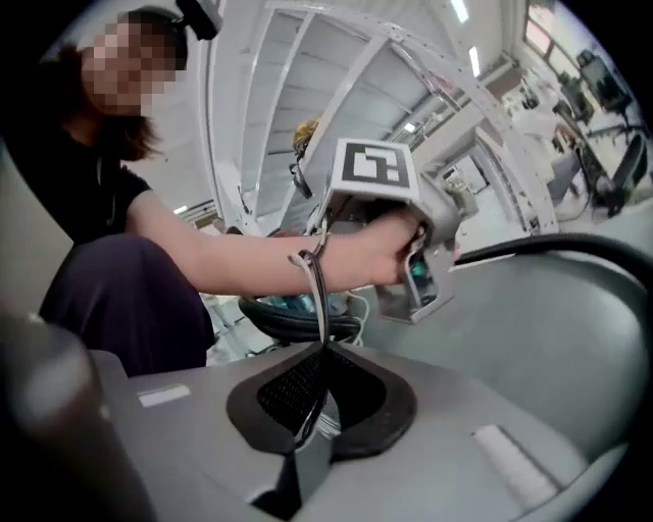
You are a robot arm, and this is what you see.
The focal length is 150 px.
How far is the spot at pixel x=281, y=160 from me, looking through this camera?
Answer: Its depth is about 1.099 metres.
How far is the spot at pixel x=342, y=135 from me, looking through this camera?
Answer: Its depth is about 0.605 metres.
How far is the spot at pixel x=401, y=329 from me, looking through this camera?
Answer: Its depth is about 0.332 metres.
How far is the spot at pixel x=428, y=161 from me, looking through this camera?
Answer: Its depth is about 0.341 metres.
